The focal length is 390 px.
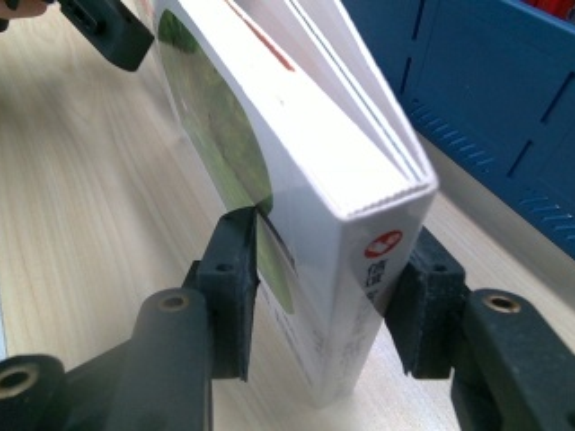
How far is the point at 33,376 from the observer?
0.06 m

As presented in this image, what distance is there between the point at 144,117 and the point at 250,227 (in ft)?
0.68

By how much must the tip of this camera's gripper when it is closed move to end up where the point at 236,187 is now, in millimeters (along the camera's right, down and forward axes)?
(-24, -16, 18)

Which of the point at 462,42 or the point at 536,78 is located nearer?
the point at 536,78

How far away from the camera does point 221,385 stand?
0.16 m

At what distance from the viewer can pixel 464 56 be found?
0.19 metres

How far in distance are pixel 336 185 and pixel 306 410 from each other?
4.87 inches

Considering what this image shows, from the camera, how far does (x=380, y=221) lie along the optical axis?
0.207 ft

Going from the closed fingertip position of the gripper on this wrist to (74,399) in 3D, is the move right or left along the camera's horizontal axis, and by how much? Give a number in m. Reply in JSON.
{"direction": "left", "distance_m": 0.040}

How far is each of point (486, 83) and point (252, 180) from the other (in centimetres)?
14.7

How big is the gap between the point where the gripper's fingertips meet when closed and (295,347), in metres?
0.06

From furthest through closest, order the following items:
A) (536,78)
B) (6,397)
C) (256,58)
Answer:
(536,78)
(256,58)
(6,397)

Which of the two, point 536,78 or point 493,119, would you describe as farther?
point 493,119

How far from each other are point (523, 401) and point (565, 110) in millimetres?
152

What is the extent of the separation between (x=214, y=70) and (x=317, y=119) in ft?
0.10

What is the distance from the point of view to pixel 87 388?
61 mm

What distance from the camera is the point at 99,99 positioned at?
28.0 cm

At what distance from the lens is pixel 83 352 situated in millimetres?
171

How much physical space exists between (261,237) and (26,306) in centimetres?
14.2

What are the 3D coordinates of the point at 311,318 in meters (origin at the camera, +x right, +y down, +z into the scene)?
(0.006, 0.025, 0.093)

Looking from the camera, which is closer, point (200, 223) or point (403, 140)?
point (403, 140)

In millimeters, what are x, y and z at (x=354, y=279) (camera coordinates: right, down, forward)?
(13, 12, 73)

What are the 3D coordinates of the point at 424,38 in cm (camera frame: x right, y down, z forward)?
(7.3, -9.4, 20.6)

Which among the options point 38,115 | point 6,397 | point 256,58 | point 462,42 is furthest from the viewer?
point 38,115

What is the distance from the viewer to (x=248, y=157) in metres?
0.09

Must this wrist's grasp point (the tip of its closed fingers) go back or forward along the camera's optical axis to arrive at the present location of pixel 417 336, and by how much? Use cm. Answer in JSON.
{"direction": "back", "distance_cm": 3.4}

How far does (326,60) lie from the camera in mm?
73
